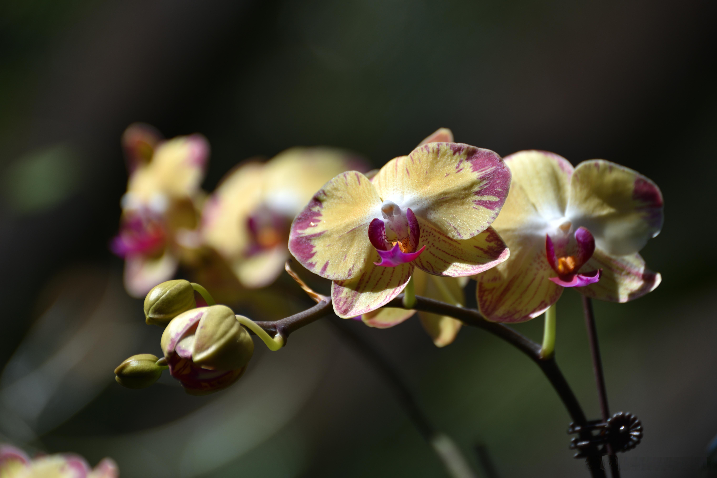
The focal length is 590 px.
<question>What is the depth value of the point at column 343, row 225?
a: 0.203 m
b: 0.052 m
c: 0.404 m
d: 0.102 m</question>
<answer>a</answer>
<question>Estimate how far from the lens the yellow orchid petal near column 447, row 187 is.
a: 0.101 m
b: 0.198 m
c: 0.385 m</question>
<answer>b</answer>
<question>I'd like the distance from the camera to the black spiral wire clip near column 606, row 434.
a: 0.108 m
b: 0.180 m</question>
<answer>b</answer>
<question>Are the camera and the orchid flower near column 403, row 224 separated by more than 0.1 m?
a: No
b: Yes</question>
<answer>b</answer>
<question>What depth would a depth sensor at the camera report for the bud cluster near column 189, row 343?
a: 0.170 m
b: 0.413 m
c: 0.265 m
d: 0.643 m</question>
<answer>a</answer>
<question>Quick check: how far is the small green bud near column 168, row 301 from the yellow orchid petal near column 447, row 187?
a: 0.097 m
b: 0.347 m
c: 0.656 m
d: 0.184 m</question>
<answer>a</answer>
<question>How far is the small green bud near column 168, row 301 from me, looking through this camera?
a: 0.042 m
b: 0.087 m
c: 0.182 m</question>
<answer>c</answer>
